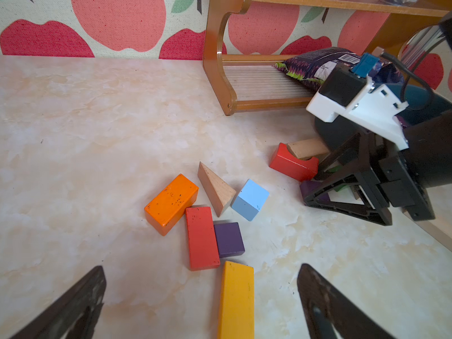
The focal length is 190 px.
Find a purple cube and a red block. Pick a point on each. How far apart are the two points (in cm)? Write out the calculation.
Purple cube: pixel (228, 231), depth ≈ 21.0 cm
Red block: pixel (201, 236), depth ≈ 20.3 cm
Gap across the image ≈ 3.0 cm
Depth gap = 21.0 - 20.3 = 0.7 cm
Straight-line distance = √(gap across the image² + depth gap²) = √(3.0² + 0.7²) = 3.1 cm
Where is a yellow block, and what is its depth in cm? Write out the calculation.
Pixel: (235, 326)
Opposite edges: (220, 299), (254, 301)
Size in the image = √((254 - 220)² + (301 - 299)²) = 34 px
Physical size ≈ 3.0 cm
Distance from the camera = focal length × physical size / size in the image = 190 × 3.0 / 34 = 16.8 cm
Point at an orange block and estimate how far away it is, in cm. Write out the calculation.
Pixel: (165, 208)
Opposite edges: (160, 193), (182, 213)
Size in the image = √((182 - 160)² + (213 - 193)²) = 30 px
Physical size ≈ 3.3 cm
Distance from the camera = focal length × physical size / size in the image = 190 × 3.3 / 30 = 20.9 cm
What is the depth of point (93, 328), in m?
0.09
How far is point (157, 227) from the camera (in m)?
0.20
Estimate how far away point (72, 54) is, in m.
0.44
